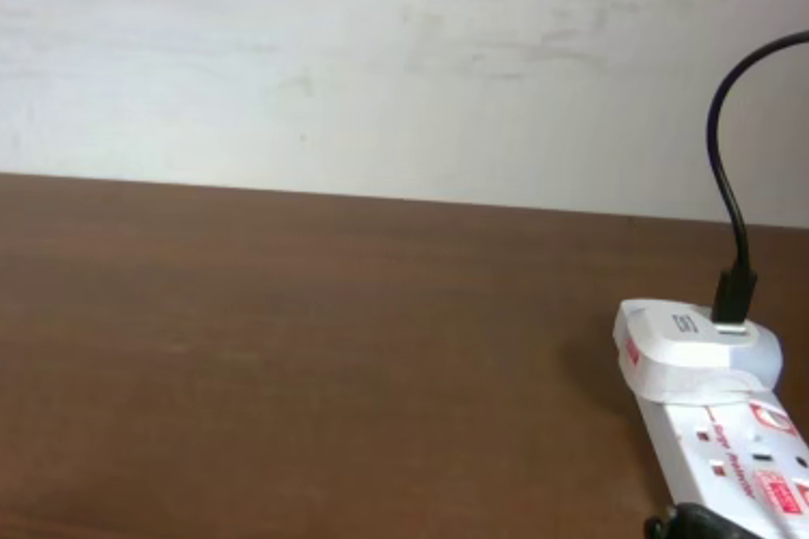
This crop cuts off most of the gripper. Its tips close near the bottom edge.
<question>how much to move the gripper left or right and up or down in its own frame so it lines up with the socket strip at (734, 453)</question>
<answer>The gripper should go 18.4 centimetres to the right and 13.5 centimetres down.</answer>
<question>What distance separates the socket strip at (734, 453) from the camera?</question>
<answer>The depth is 31.7 centimetres.</answer>
